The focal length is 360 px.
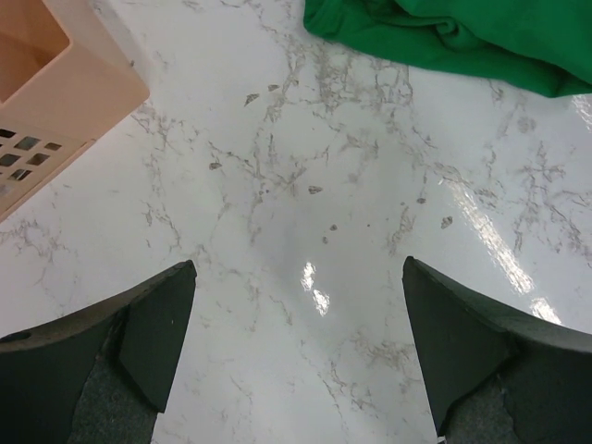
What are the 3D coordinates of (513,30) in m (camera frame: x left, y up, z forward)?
(-0.143, 0.130, 0.242)

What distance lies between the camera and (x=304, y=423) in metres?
0.290

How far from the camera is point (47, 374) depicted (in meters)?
0.063

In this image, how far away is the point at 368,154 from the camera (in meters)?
0.284

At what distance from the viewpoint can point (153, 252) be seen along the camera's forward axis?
30.7 centimetres

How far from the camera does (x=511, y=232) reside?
270 millimetres

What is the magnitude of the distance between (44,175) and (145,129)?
9.7cm

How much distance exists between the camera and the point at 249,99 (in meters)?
0.297

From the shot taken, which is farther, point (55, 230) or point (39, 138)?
point (55, 230)

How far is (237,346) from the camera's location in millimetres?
297

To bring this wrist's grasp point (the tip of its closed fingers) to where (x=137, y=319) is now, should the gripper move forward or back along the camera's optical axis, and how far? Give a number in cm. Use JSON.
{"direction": "back", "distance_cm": 5.2}

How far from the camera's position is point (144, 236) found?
0.308 m

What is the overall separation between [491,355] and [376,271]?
20.4 centimetres

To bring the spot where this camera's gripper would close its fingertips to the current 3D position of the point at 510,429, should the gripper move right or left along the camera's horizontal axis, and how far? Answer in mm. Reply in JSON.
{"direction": "right", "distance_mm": 46}

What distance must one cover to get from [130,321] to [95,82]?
231 millimetres

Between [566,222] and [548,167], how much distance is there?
0.139ft

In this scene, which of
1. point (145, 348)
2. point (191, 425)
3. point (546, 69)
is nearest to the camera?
point (145, 348)

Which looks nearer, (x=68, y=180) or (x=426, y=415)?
(x=426, y=415)

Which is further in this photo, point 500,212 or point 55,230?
point 55,230

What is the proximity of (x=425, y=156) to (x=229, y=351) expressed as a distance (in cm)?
22.1

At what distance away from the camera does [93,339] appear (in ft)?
0.253

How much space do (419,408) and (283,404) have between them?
0.107 meters

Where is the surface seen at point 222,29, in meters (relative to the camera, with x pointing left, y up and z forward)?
(0.066, 0.162, 0.300)

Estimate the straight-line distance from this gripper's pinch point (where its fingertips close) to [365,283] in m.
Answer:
0.147

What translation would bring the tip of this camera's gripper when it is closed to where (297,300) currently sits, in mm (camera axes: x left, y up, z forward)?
(1, -43, 142)

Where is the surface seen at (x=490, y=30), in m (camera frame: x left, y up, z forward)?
(-0.127, 0.129, 0.240)

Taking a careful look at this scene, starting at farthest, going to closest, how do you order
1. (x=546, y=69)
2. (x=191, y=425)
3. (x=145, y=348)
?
(x=191, y=425)
(x=546, y=69)
(x=145, y=348)
